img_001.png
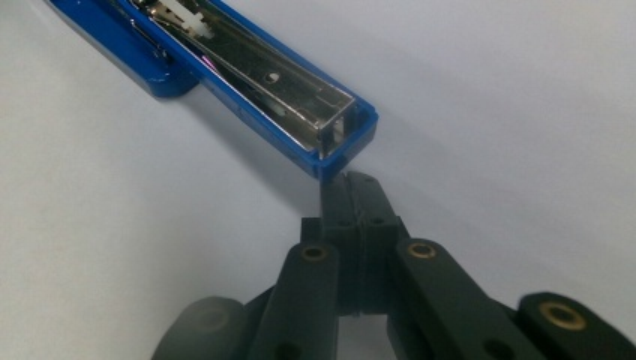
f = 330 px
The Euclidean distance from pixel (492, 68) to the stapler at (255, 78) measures 10 centimetres.
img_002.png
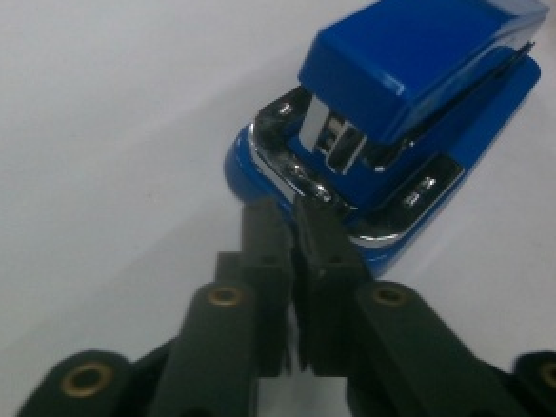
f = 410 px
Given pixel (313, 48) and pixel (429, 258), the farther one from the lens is pixel (429, 258).
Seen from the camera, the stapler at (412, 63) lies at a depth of 8 centimetres.
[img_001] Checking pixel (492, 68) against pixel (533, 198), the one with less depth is pixel (533, 198).
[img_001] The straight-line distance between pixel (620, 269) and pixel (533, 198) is 3 centimetres.
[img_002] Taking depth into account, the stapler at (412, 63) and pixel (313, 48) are 2 centimetres apart.
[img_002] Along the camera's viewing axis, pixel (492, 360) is 11 centimetres out.
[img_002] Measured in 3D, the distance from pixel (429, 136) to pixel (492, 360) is 6 centimetres.
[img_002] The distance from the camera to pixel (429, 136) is 12 centimetres.
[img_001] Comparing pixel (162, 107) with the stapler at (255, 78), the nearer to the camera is the stapler at (255, 78).
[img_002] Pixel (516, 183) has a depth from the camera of 15 centimetres.
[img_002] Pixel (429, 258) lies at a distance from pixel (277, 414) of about 6 centimetres.
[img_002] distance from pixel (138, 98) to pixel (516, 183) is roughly 13 centimetres
